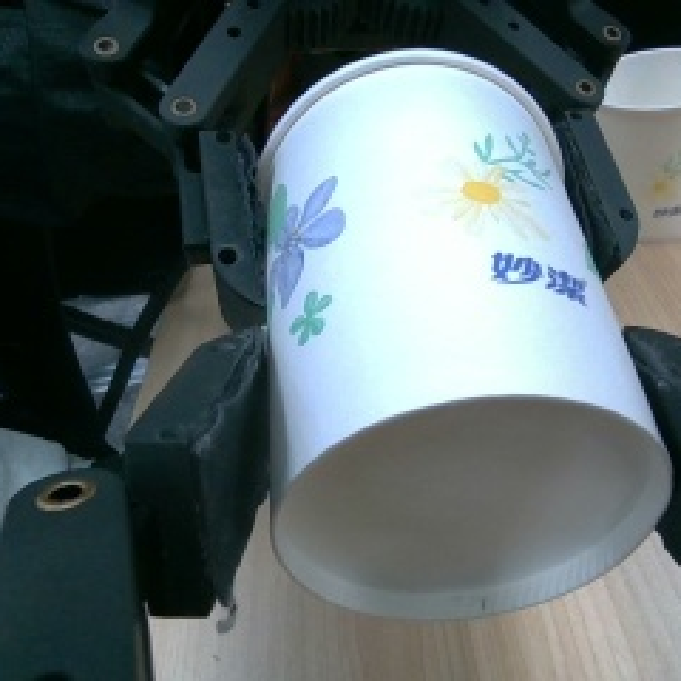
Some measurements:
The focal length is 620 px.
<question>Width of the white paper cup seen at (472, 461) please.
1: 9.1 cm 2: 4.5 cm 3: 18.4 cm</question>
<answer>2</answer>
<question>In the real world, how long is the white paper cup seen at (472, 461)?
1: 15.8 cm 2: 8.6 cm</question>
<answer>2</answer>
